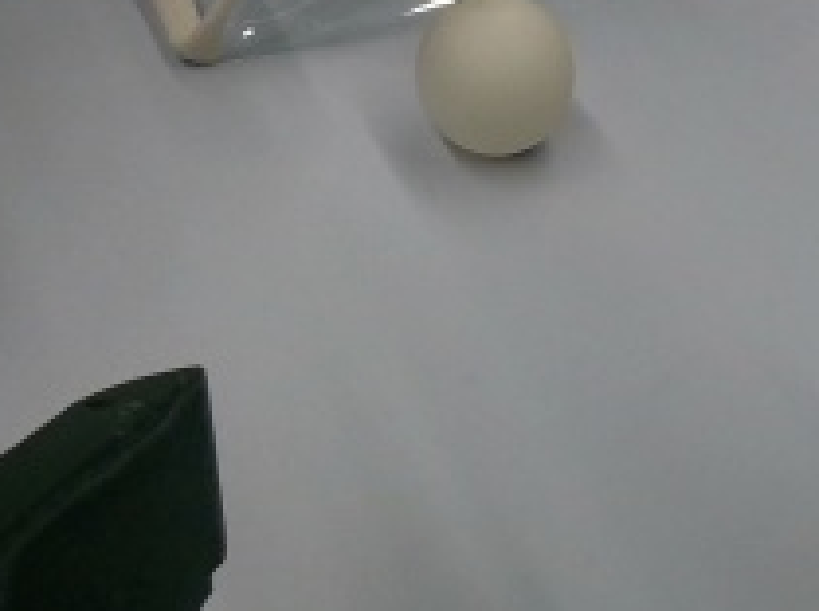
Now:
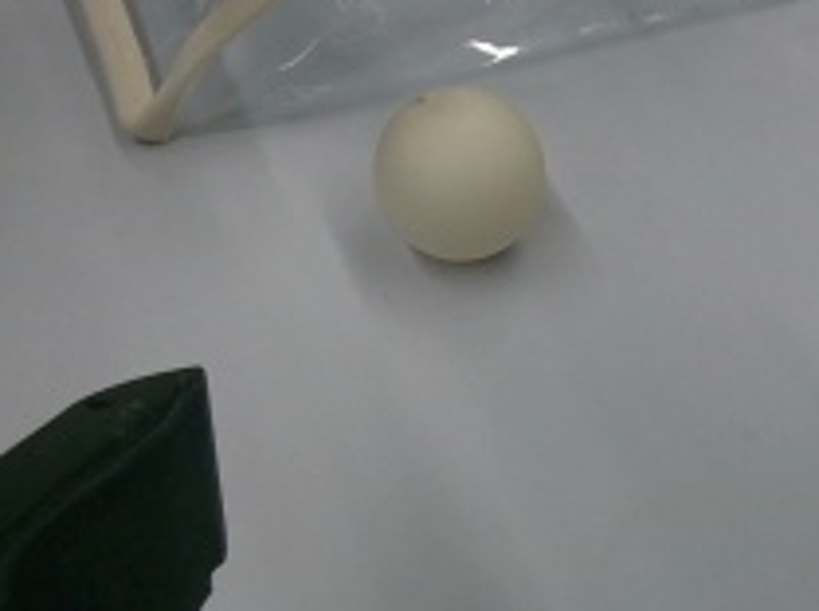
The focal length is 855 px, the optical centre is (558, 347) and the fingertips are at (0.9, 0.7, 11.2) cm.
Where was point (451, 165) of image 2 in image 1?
[489, 57]
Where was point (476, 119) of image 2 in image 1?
[512, 15]
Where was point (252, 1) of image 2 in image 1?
out of view
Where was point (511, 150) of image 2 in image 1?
[543, 45]
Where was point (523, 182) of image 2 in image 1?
[554, 78]
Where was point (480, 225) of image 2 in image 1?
[513, 121]
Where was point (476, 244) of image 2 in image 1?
[509, 138]
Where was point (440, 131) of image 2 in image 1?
[480, 26]
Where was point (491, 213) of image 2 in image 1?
[525, 110]
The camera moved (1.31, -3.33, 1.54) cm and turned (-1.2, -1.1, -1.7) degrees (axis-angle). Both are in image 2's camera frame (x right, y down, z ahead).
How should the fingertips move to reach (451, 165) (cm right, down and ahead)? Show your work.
Same point in image 1: (489, 57)
Lens distortion: small
Corrected for the turn = (489, 57) rotated by (1.2, 1.1, 1.7) degrees = (514, 36)
Shift in y = 36 - 165 = -129 px
Pixels from centre = 36 - 347 = -311 px
Depth = (focal length × move down - pixels from centre × move ahead) / shift = (855 × (-3.33) - (-311) × 1.54) / (-129) = (-2847.15 - (-478.94)) / (-129) = -2368.21 / (-129) = 18.4 cm
Right of the camera = (x - centre x) × depth / focal length = (451 - 558) × 18.4 / 855 = -2.3 cm
Down from the camera = (y - centre y) × depth / focal length = (165 - 347) × 18.4 / 855 = -3.9 cm
From the fingertips = (right, down, depth) - fingertips = (-2.3, -3.9, 18.4) - (0.9, 0.7, 11.2) = (-3.2, -4.6, 7.2) cm
Between the fingers? no
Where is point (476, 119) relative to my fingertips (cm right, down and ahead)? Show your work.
Same point in image 1: (512, 15)
Lens distortion: small
Corrected for the turn = (512, 15) rotated by (1.2, 1.1, 1.7) degrees = (538, -7)
Shift in y = -7 - 119 = -126 px
Pixels from centre = -7 - 347 = -354 px
Depth = (focal length × move down - pixels from centre × move ahead) / shift = (855 × (-3.33) - (-354) × 1.54) / (-126) = (-2847.15 - (-545.16)) / (-126) = -2301.99 / (-126) = 18.3 cm
Right of the camera = (x - centre x) × depth / focal length = (476 - 558) × 18.3 / 855 = -1.8 cm
Down from the camera = (y - centre y) × depth / focal length = (119 - 347) × 18.3 / 855 = -4.9 cm
From the fingertips = (right, down, depth) - fingertips = (-1.8, -4.9, 18.3) - (0.9, 0.7, 11.2) = (-2.7, -5.6, 7.1) cm
Between the fingers? no
